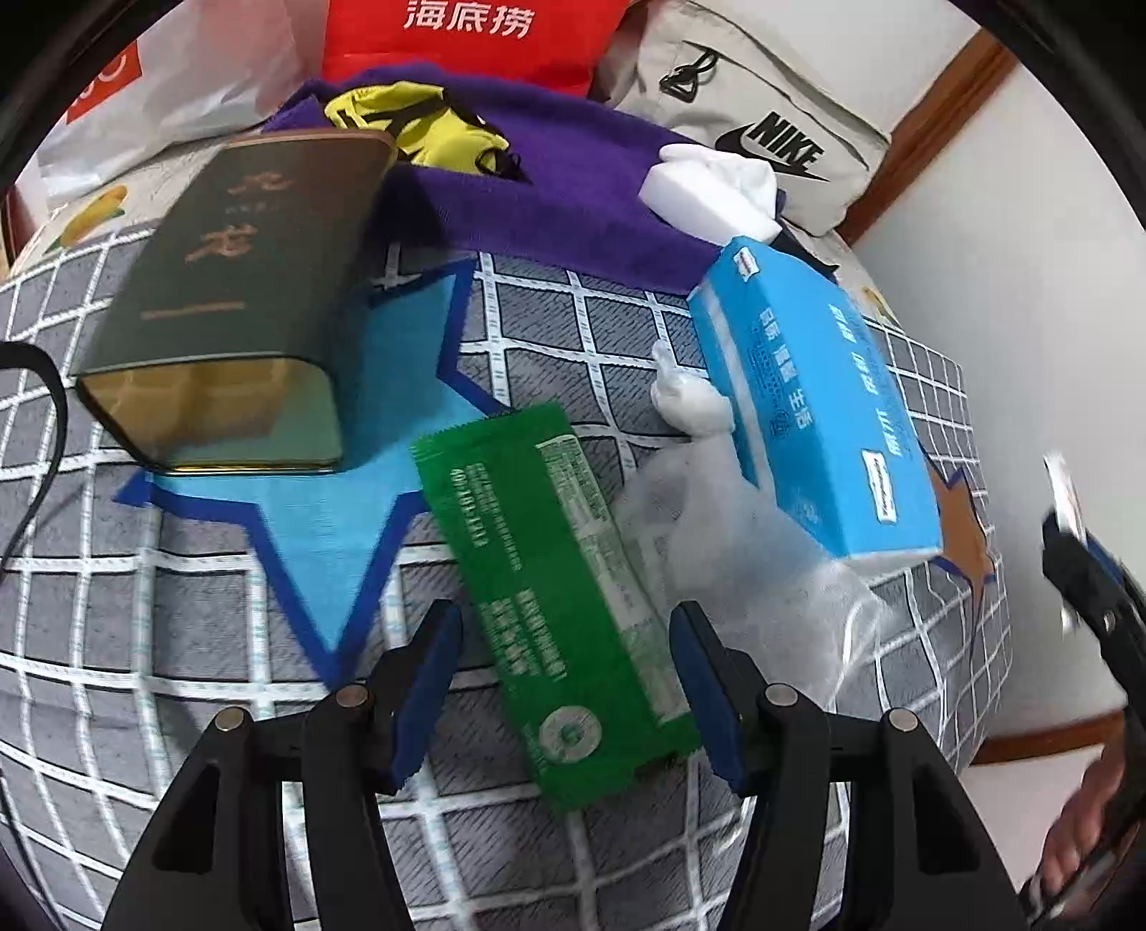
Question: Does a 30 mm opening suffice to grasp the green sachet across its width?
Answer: no

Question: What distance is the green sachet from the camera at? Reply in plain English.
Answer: Along the camera's viewing axis, the green sachet is 117 mm out.

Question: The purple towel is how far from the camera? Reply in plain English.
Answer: The picture puts the purple towel at a depth of 168 mm.

